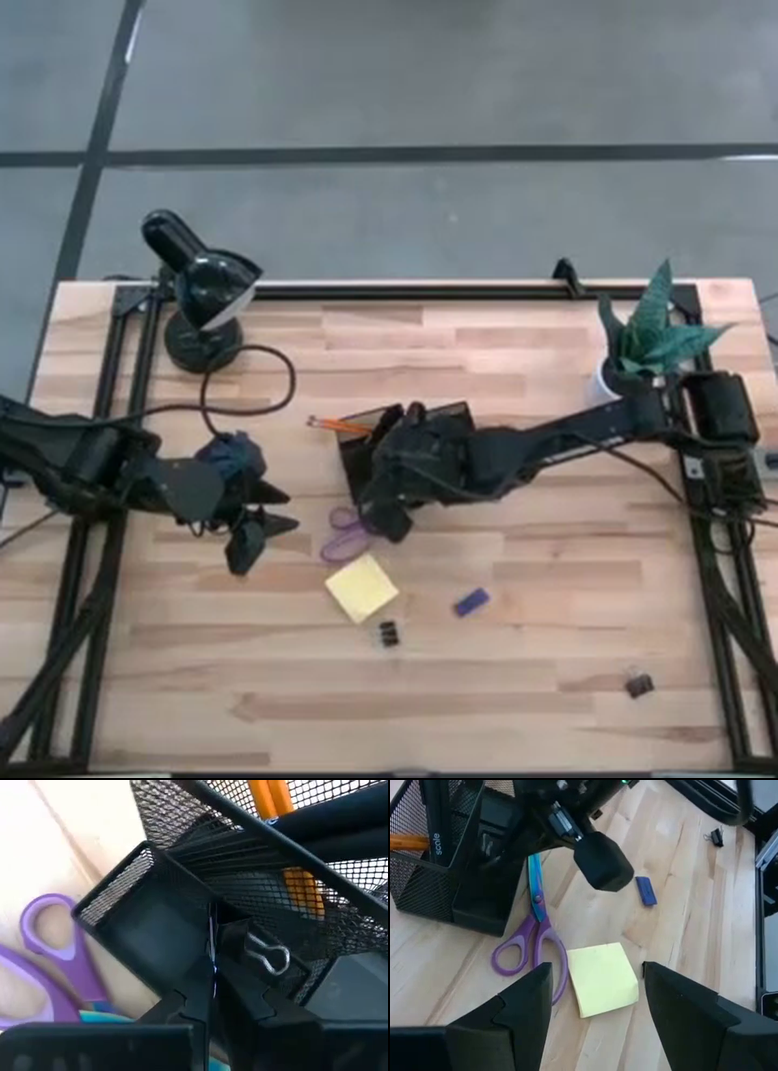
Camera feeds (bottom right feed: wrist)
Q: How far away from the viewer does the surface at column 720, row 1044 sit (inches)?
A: 2.4 inches
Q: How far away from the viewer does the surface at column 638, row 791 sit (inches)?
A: 19.7 inches
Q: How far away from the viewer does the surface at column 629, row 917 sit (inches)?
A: 14.3 inches
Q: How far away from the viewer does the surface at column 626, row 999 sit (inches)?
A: 11.9 inches
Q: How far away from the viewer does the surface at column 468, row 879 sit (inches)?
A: 11.3 inches
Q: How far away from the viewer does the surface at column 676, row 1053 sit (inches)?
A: 3.2 inches
